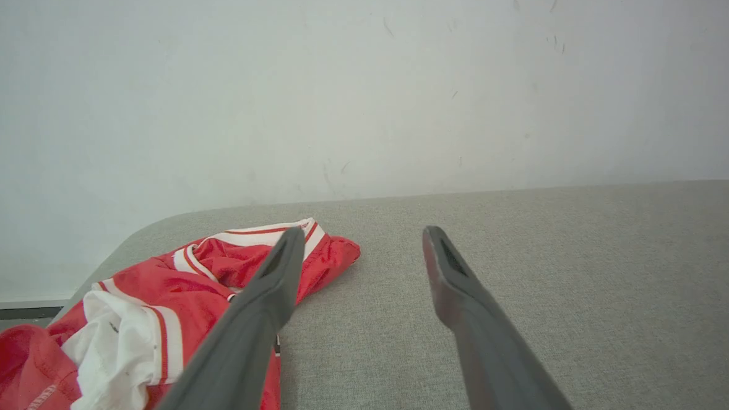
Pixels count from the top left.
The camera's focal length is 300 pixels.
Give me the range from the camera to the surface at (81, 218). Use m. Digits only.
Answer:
0.625
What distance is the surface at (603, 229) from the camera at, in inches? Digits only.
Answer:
14.2
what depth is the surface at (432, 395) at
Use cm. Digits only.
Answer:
21.2
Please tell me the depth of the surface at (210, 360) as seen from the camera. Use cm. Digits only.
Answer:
6.0
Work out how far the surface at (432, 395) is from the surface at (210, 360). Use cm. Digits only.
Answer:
19.8
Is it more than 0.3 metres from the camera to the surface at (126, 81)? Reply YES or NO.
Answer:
YES
